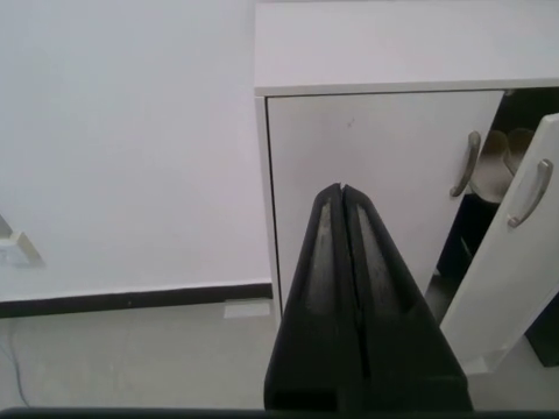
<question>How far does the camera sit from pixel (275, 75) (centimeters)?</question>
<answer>33.8 centimeters</answer>
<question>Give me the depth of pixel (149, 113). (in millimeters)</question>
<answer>647 millimeters</answer>
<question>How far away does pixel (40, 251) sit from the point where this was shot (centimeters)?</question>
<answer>86.4 centimeters</answer>
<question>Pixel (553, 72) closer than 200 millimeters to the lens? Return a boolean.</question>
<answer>false</answer>
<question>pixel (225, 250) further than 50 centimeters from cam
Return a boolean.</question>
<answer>true</answer>
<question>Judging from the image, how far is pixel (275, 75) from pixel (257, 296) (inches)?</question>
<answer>29.9 inches</answer>
